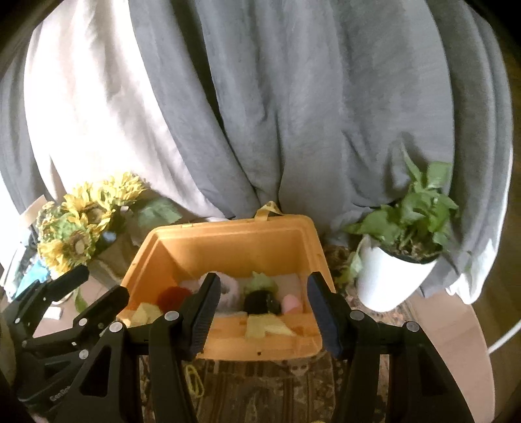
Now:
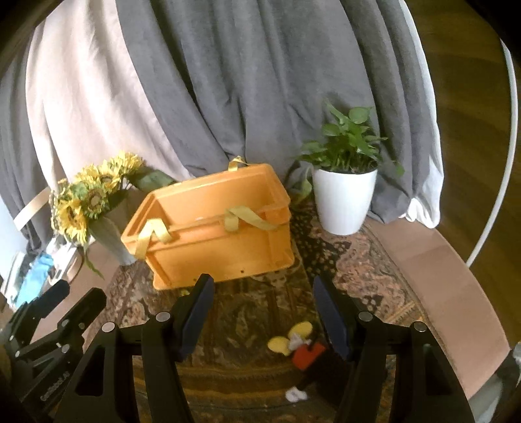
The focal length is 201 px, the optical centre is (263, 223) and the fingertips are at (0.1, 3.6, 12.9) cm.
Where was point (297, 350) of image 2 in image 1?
out of view
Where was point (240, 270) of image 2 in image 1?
[257, 351]
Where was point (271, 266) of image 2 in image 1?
[293, 351]
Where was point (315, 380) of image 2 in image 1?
out of view
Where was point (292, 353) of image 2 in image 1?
out of view
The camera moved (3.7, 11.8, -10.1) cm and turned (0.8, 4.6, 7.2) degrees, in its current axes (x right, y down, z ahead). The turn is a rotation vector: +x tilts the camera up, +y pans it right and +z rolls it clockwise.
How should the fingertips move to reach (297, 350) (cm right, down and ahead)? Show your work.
Same point in image 1: out of view, so can't triangulate
Depth: about 21.4 cm
Right of the camera: about 4.2 cm
Down from the camera: about 15.9 cm
Offset = (right, down, depth) - fingertips = (4.2, 15.9, 21.4) - (0.1, 3.6, 12.9) = (4.1, 12.3, 8.5) cm
Between the fingers? no
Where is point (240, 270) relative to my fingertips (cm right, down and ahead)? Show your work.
Same point in image 1: (257, 351)
Lens distortion: too large to triangulate
Depth: about 36.5 cm
Right of the camera: about -4.3 cm
Down from the camera: about 8.7 cm
Offset = (right, down, depth) - fingertips = (-4.3, 8.7, 36.5) - (0.1, 3.6, 12.9) = (-4.4, 5.1, 23.6) cm
Between the fingers? no
